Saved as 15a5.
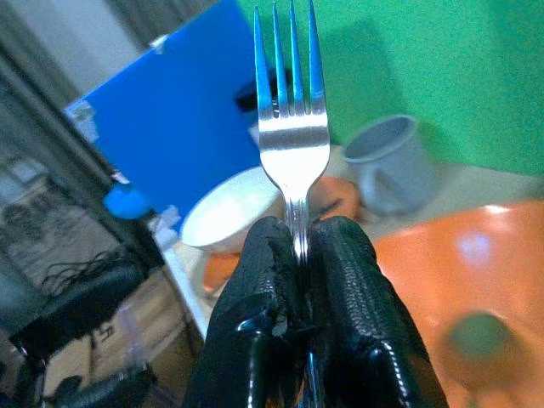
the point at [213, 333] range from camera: 6 centimeters
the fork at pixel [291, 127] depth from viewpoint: 12 centimeters
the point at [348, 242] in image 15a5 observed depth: 8 centimeters
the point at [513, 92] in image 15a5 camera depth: 27 centimeters
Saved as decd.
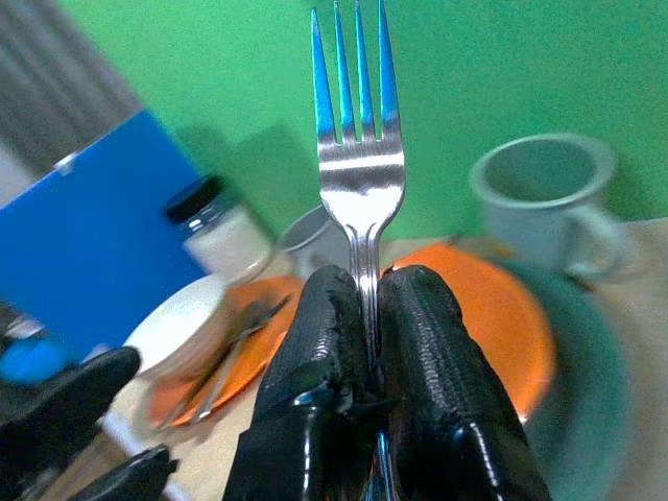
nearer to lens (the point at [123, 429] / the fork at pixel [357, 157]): the fork at pixel [357, 157]
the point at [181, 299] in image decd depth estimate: 58 centimeters
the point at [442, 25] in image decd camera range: 30 centimeters
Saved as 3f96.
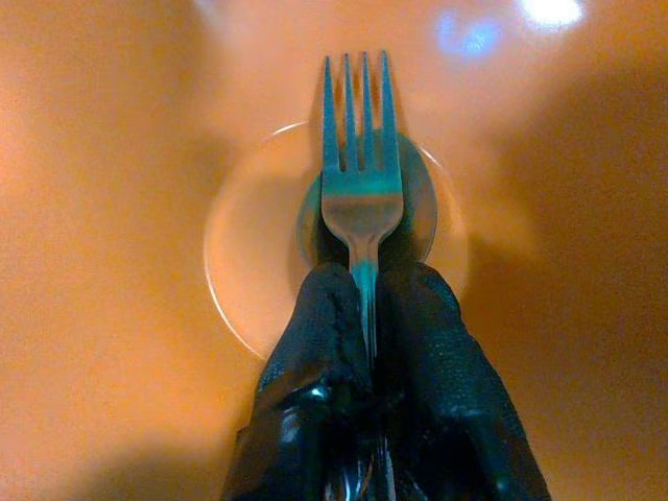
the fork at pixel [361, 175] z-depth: 12 centimeters
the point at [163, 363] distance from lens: 12 centimeters
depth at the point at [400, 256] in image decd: 46 centimeters
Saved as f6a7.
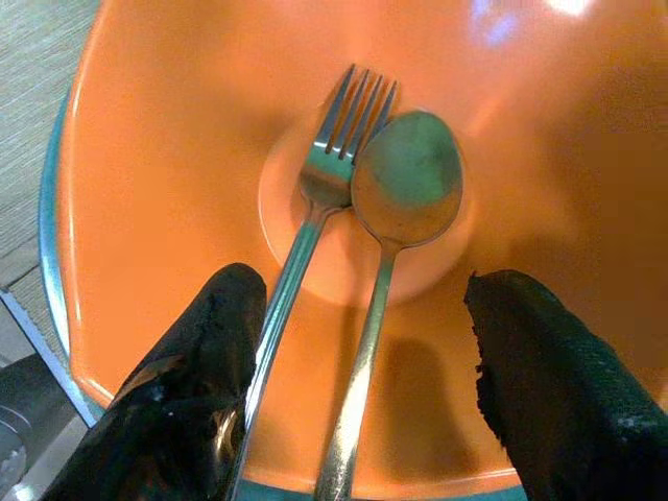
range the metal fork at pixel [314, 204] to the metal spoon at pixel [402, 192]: 3 centimeters
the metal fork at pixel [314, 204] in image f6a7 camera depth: 16 centimeters
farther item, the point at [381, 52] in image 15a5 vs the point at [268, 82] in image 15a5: the point at [381, 52] in image 15a5
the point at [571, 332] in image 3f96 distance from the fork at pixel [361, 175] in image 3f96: 7 centimeters
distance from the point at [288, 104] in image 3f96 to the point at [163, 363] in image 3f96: 9 centimeters
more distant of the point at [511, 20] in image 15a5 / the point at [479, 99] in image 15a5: the point at [479, 99] in image 15a5
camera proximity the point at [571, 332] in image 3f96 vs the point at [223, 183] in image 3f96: the point at [571, 332] in image 3f96
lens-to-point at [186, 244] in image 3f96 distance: 13 centimeters
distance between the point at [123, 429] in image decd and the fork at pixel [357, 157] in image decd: 55 centimeters
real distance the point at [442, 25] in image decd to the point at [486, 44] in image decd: 3 centimeters
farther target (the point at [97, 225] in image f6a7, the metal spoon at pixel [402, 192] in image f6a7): the metal spoon at pixel [402, 192] in image f6a7
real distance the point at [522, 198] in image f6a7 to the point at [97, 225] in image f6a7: 14 centimeters
